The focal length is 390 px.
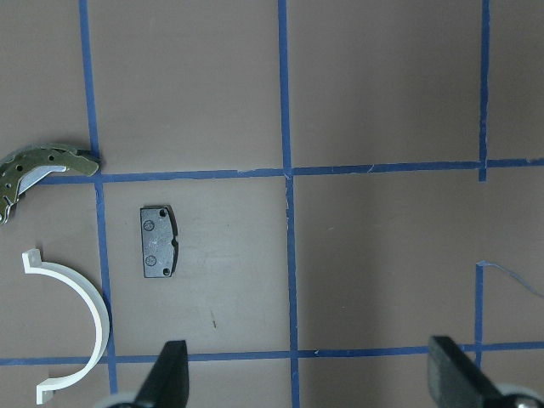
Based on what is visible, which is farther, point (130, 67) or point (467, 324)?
point (467, 324)

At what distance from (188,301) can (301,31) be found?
1.202ft

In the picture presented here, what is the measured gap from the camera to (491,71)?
0.479 meters

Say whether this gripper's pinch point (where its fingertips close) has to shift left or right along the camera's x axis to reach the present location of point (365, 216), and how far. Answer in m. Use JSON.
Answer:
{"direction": "right", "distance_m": 0.103}

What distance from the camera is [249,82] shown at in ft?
1.582

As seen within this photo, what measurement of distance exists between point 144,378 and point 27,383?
0.517 ft

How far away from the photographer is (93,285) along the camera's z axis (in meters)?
0.510

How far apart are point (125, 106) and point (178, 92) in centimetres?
6.8

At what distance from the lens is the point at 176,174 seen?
494mm

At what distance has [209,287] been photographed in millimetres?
509

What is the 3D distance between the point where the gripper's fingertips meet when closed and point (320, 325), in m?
0.370

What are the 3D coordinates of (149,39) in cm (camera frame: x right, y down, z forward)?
(-15.2, -20.1, 47.7)

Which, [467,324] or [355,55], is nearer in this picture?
[355,55]

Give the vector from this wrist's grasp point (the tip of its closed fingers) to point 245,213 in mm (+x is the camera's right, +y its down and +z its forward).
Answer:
(-49, -47, 339)

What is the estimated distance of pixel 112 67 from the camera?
0.481m

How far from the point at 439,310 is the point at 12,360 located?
56.7 centimetres

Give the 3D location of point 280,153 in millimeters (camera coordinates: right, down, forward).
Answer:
(7, -65, 491)

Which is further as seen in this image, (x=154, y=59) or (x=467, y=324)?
(x=467, y=324)

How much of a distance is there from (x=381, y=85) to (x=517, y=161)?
0.640 ft

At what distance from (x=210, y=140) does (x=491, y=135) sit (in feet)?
1.143

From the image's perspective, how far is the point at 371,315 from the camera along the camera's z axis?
1.679 ft

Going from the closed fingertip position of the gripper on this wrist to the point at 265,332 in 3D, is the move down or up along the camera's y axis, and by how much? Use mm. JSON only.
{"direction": "down", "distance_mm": 109}

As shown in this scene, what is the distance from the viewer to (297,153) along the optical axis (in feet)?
1.610

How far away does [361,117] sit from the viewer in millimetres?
486

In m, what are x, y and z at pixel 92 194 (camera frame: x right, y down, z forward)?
(-0.230, -0.014, 0.498)
